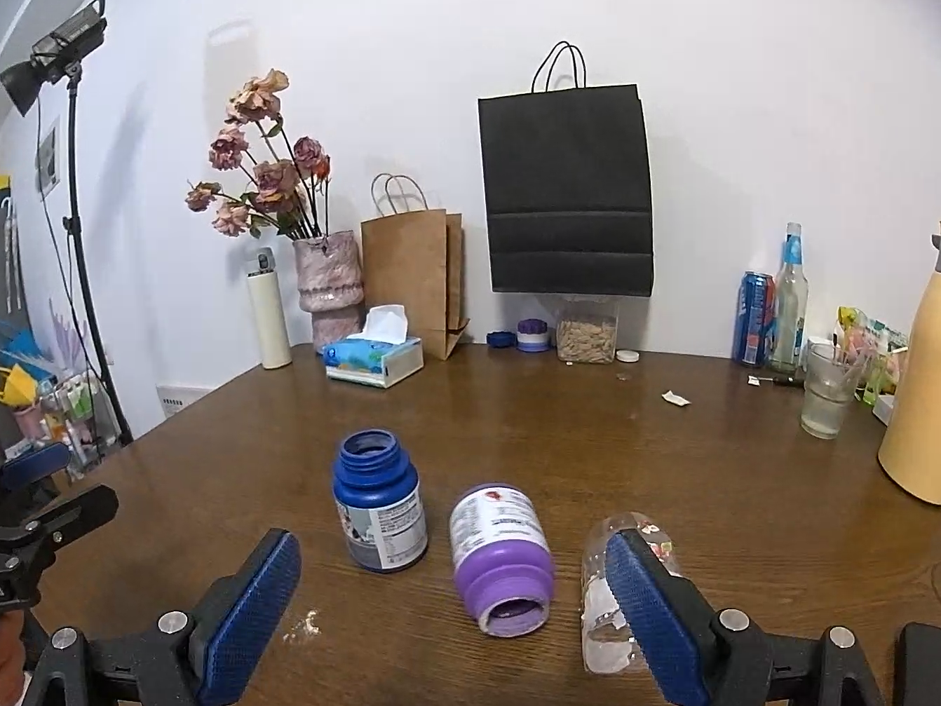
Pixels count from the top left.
**Question:** After turning the picture upside down, would the blue bottle at pixel (380, 501) end up nearer the top edge than the cup at pixel (604, 620)?
**Answer:** No.

**Question:** If your gaze crosses the photo side to side and lands on the blue bottle at pixel (380, 501) later than the cup at pixel (604, 620), which edge is it heading toward, right or left?
**Answer:** Left.

